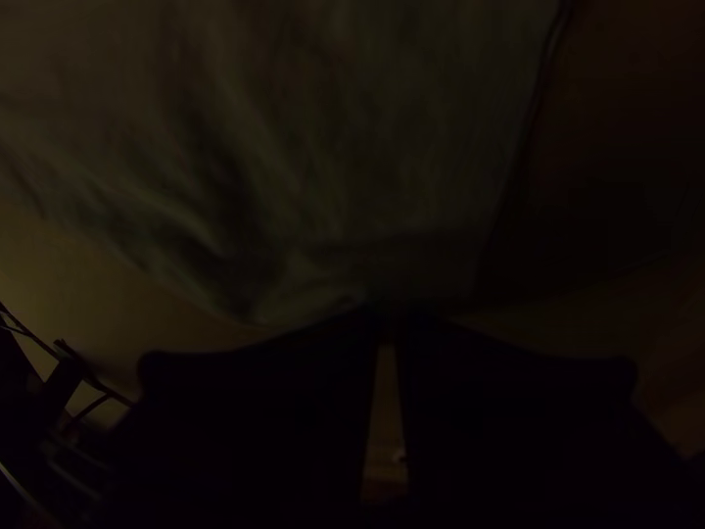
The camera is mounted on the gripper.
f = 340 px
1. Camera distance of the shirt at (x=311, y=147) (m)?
Looks like 0.086m.
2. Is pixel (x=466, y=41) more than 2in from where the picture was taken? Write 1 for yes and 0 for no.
1
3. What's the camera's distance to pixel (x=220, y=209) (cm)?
It's 10.0cm away.
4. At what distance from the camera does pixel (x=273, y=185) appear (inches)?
About 3.7in from the camera.
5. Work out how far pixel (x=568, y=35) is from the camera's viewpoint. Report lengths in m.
It's about 0.056m away.
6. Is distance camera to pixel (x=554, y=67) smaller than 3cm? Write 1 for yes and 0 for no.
0
